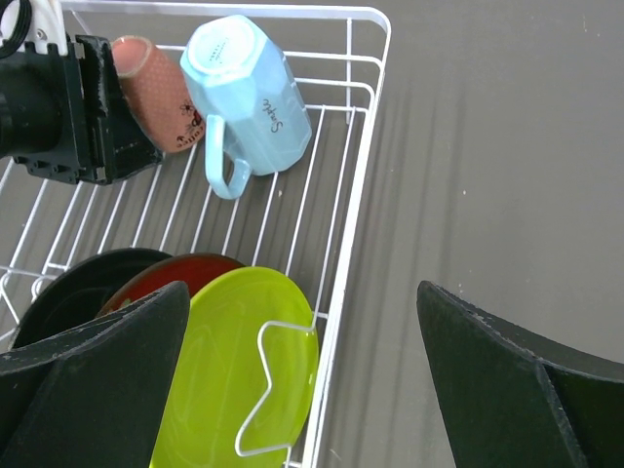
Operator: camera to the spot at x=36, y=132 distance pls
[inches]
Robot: 9.3
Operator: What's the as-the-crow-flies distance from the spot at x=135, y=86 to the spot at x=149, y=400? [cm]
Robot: 26.7
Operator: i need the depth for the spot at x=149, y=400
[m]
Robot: 0.112
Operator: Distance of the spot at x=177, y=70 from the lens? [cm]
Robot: 32.4
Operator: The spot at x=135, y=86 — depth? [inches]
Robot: 11.8
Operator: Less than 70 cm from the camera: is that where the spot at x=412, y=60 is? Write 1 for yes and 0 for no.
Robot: 1
